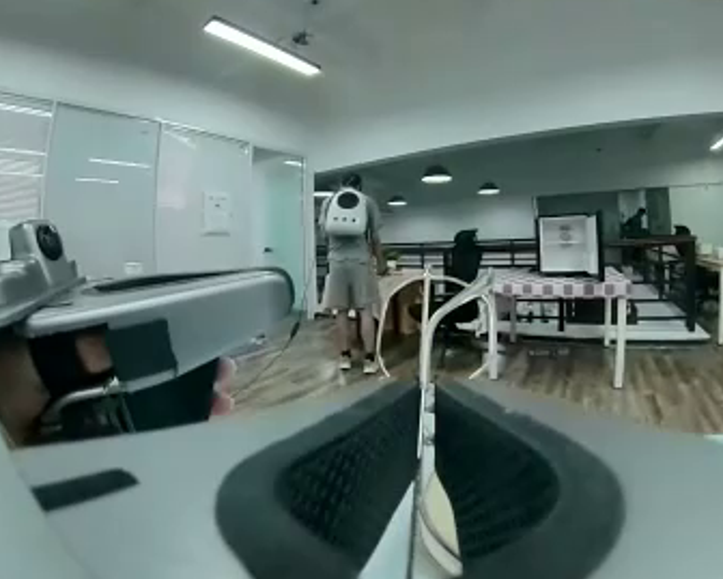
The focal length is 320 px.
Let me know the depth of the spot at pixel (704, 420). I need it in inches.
About 46.0 in
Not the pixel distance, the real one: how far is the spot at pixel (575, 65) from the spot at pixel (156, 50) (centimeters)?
About 435.6 cm
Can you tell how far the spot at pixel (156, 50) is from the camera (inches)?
About 104.6 in
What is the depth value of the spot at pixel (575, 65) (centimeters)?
About 222.0 cm
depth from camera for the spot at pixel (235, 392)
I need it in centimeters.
About 252.4 cm
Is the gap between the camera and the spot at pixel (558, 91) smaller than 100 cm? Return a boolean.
False
